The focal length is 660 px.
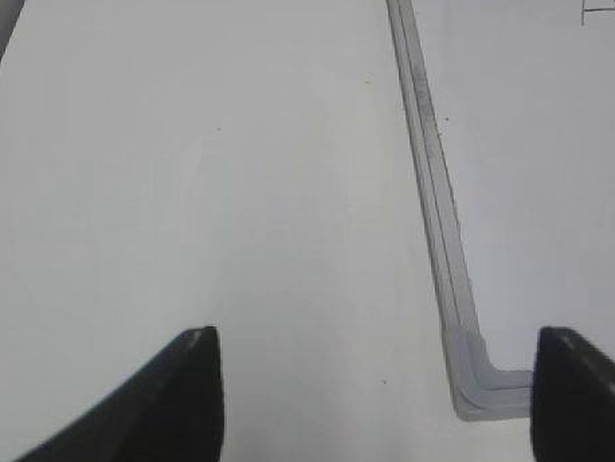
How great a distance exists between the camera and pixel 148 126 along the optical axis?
19.71 inches

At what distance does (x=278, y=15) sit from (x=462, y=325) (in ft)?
1.070

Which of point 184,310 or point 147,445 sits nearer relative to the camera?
point 147,445

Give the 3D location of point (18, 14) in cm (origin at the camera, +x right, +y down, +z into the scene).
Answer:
(-28.3, -21.4, 66.7)

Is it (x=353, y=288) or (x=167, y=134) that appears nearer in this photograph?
(x=353, y=288)

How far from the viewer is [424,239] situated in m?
0.409

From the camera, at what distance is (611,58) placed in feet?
1.540

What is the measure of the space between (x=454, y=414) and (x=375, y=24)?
32.8 cm

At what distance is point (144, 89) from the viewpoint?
527mm

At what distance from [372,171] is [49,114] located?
259 mm

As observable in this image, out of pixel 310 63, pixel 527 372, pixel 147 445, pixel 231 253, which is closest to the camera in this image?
pixel 147 445

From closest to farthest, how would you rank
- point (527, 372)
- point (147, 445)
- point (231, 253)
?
point (147, 445), point (527, 372), point (231, 253)

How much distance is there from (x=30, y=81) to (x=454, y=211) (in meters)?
0.362

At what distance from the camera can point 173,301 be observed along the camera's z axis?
40.9 centimetres

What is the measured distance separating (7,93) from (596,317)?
1.532 feet

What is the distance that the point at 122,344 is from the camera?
397 mm

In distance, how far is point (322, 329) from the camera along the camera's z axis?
15.12 inches

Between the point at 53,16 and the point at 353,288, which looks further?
the point at 53,16

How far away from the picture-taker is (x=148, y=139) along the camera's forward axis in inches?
19.42

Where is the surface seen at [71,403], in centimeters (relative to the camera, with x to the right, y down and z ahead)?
(-12.9, 9.4, 38.0)

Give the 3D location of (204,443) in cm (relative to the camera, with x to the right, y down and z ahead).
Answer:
(-1.7, 3.5, 11.4)

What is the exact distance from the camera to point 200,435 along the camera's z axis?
4.37 inches

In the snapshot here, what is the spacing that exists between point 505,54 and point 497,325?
0.748 ft
